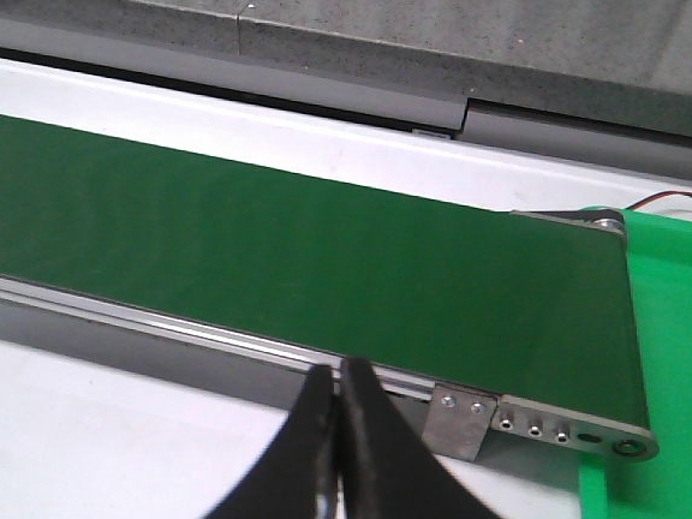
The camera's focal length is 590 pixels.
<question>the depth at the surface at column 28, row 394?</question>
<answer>about 0.368m</answer>
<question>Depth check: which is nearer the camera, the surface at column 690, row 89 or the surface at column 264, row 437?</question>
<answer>the surface at column 264, row 437</answer>
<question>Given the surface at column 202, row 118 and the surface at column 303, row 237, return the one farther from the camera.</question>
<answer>the surface at column 202, row 118</answer>
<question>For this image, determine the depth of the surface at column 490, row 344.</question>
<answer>about 0.335m</answer>
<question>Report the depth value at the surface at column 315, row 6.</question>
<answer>about 0.566m</answer>
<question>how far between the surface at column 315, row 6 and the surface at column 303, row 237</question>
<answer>about 0.292m</answer>
